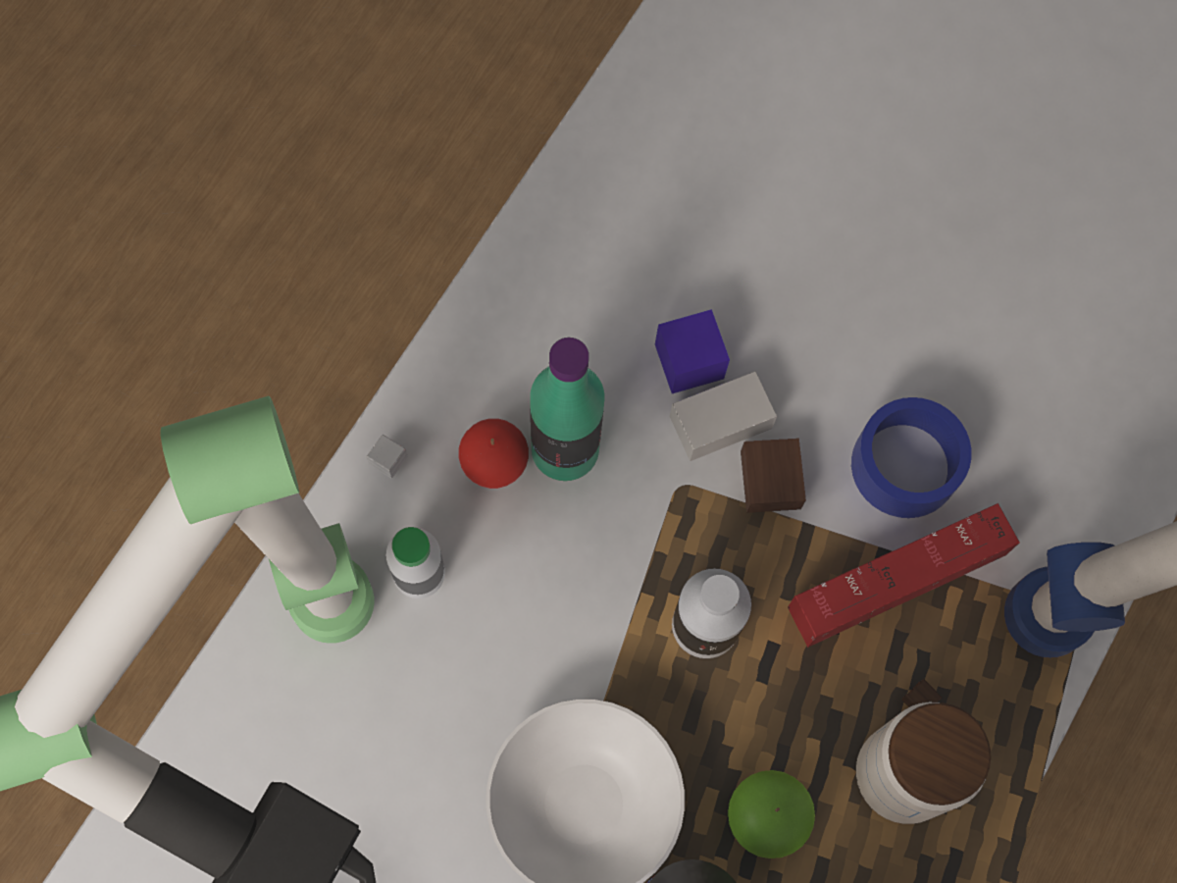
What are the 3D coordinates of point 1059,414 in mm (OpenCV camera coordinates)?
(420, -24, 1506)

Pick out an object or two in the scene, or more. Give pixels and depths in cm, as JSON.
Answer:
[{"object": "bottle", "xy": [566, 413], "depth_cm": 132.5}, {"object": "bowl", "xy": [585, 796], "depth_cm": 138.9}]

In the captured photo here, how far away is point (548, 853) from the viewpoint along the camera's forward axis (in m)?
1.369

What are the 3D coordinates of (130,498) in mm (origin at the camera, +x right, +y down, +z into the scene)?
(-628, 79, 2316)

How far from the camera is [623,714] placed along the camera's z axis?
53.92 inches

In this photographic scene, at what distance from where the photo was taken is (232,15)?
8.363 feet

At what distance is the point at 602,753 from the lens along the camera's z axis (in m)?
1.397

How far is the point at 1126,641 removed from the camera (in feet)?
7.519

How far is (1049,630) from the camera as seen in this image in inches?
55.48

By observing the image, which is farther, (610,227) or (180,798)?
(610,227)

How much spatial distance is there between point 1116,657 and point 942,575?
98.7 cm

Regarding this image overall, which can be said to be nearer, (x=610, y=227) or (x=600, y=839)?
(x=600, y=839)

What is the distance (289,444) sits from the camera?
2346mm

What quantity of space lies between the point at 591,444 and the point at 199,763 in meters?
0.417

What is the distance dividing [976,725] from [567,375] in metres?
0.408

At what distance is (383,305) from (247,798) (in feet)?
3.728

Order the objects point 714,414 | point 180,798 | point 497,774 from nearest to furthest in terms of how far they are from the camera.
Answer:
point 180,798 → point 497,774 → point 714,414

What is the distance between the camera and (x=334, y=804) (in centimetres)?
138.6
